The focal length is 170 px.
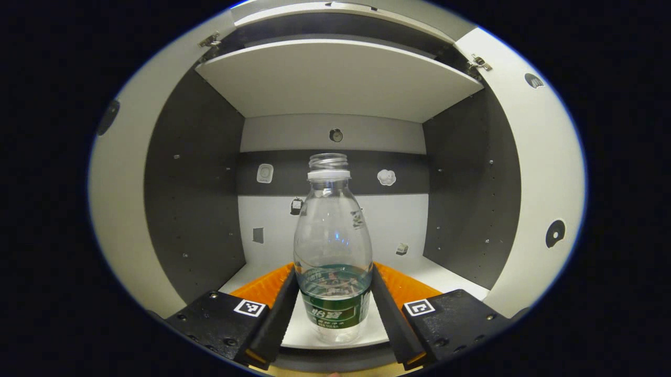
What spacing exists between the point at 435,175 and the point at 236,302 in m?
0.452

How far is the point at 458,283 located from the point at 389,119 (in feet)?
1.578

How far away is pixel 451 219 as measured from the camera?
30.4 cm

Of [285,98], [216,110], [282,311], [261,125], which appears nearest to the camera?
[282,311]

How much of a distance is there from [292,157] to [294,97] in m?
0.156

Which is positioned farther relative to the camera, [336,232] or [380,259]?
[380,259]

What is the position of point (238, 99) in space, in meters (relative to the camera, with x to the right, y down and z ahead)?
(-0.203, -0.219, 0.257)

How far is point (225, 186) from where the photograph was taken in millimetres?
293

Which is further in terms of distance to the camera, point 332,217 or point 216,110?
point 216,110

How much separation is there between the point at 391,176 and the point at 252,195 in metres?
0.331

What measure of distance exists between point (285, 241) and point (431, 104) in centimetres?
49.3

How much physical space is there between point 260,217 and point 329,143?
0.824 feet

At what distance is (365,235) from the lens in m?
0.113

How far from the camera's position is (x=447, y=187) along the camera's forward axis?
1.068 ft

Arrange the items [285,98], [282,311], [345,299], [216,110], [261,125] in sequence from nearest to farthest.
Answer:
[282,311], [345,299], [216,110], [285,98], [261,125]

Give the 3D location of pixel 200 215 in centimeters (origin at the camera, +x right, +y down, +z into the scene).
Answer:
(-21.7, 4.5, 20.3)

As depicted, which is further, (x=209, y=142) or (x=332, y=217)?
(x=209, y=142)

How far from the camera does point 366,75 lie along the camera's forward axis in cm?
21.8

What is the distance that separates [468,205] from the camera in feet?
0.827

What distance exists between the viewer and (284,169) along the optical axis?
0.363 m

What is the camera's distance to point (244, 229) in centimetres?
34.8

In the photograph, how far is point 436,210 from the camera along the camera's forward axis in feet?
1.196

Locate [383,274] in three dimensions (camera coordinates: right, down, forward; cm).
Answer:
(3.9, 7.7, 11.6)
